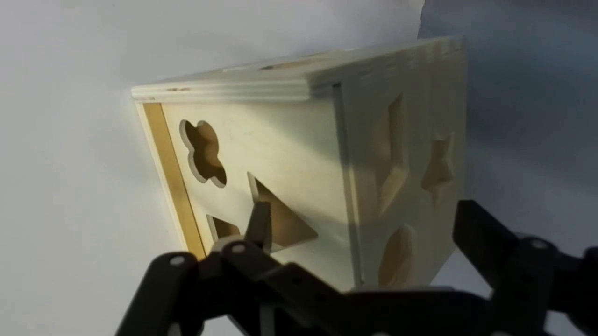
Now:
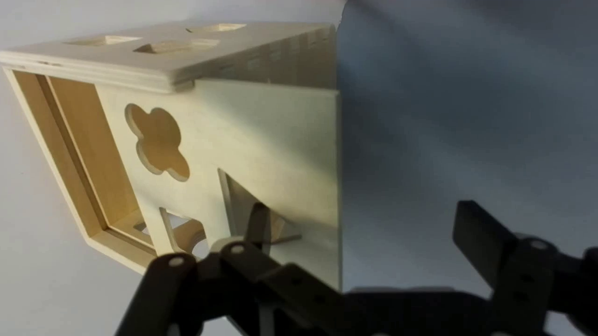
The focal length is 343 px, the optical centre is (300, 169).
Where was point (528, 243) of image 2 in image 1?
on the gripper
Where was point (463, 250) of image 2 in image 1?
on the gripper
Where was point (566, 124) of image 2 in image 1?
out of view
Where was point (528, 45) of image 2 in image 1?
out of view
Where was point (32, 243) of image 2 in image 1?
hidden
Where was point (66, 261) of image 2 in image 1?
hidden
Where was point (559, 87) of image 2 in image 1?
out of view
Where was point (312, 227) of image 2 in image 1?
moved
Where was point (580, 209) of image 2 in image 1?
out of view
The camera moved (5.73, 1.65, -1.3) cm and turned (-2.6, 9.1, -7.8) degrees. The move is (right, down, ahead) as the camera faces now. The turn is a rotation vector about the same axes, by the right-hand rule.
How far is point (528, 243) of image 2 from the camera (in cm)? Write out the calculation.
Match in image 1: it moves with the camera, so can't triangulate
Depth by eye: about 11.7 cm
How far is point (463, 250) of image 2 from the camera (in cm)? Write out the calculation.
Match in image 1: it moves with the camera, so can't triangulate
Depth by eye: about 15.3 cm
